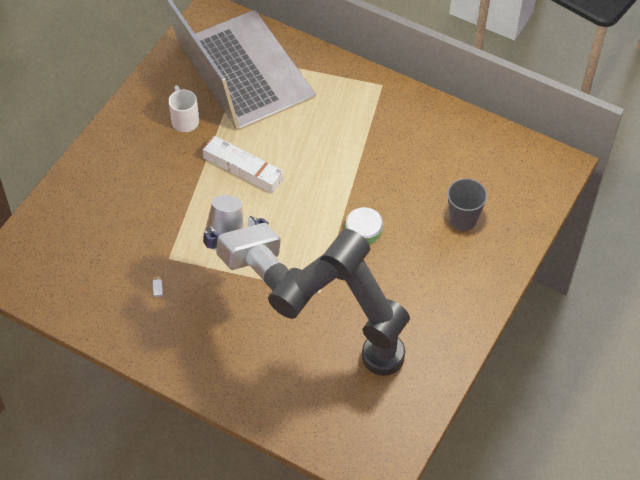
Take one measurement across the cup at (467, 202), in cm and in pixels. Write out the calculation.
True size ≈ 11.8 cm
Edges: (467, 178), (467, 230)
Size in pixels = 230 − 178 = 52 px
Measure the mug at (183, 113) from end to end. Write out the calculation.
True size ≈ 9.7 cm
Edges: (181, 90), (186, 131)
Size in pixels = √((186 − 181)² + (131 − 90)²) = 41 px
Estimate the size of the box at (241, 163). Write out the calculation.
True size ≈ 20.1 cm
Edges: (206, 145), (280, 183)
Size in pixels = √((280 − 206)² + (183 − 145)²) = 83 px
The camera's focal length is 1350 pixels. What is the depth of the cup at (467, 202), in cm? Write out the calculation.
Distance from the camera = focal length × true size ÷ size in pixels = 1350 × 11.8 ÷ 52 = 306.3 cm
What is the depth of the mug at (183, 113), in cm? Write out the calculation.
Distance from the camera = focal length × true size ÷ size in pixels = 1350 × 9.7 ÷ 41 = 319.4 cm
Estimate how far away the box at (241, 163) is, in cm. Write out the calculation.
Distance from the camera = focal length × true size ÷ size in pixels = 1350 × 20.1 ÷ 83 = 326.9 cm
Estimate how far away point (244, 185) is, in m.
3.16
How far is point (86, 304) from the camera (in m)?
2.98
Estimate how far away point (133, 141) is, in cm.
323.0
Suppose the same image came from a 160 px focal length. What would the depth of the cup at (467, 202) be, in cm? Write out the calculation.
Distance from the camera = focal length × true size ÷ size in pixels = 160 × 11.8 ÷ 52 = 36.3 cm
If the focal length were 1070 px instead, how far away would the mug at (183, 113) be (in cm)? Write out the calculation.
Distance from the camera = focal length × true size ÷ size in pixels = 1070 × 9.7 ÷ 41 = 253.1 cm
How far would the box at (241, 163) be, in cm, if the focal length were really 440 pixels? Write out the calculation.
Distance from the camera = focal length × true size ÷ size in pixels = 440 × 20.1 ÷ 83 = 106.6 cm
